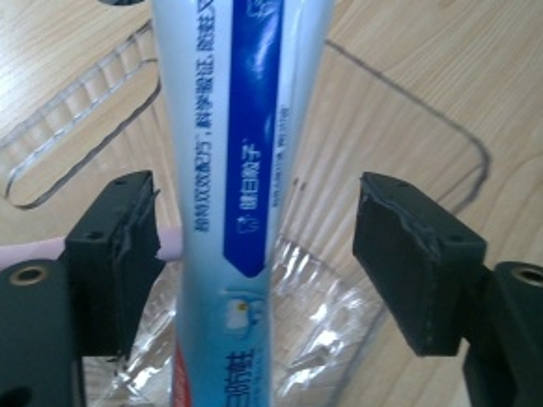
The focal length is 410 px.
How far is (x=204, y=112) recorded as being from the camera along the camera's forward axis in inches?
3.43

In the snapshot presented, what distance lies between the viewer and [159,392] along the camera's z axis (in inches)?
6.37

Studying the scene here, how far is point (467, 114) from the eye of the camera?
256 mm

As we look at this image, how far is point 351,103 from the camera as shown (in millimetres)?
250

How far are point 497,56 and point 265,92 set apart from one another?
255 mm

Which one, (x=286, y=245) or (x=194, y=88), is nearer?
(x=194, y=88)

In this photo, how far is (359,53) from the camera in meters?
0.271

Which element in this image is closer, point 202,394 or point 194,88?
point 194,88

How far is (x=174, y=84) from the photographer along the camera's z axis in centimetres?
7.7

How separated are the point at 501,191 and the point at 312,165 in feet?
0.337

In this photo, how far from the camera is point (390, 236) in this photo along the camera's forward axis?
0.096 meters

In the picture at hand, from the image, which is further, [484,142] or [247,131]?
[484,142]

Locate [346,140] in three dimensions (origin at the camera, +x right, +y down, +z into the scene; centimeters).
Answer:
(4.2, -3.5, 23.6)

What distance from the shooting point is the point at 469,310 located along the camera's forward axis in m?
0.082

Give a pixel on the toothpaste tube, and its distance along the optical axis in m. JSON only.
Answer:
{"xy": [247, 172], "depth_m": 0.093}

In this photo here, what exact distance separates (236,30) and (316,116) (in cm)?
16.2

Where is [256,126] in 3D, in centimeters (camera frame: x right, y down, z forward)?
(-0.4, -1.7, 9.0)

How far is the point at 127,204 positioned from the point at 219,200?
21 mm

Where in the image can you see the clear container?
(405, 126)
